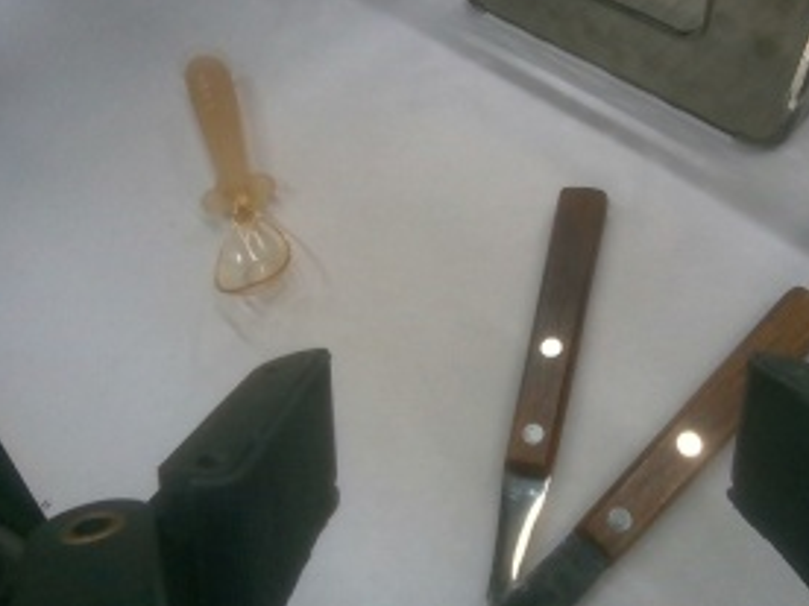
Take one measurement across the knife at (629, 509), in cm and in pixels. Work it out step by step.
Real span ≈ 1.3 cm
Edges: (609, 490), (648, 526)
Apparent span = √((648 − 609)² + (526 − 490)²) = 53 px
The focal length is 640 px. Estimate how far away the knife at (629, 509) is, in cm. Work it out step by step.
Distance from the camera = focal length × real span / apparent span = 640 × 1.3 / 53 = 15.7 cm
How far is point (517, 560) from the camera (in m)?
0.17
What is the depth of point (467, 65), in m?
0.26
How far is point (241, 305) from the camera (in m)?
0.22
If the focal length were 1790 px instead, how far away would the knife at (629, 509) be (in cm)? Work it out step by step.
Distance from the camera = focal length × real span / apparent span = 1790 × 1.3 / 53 = 43.9 cm
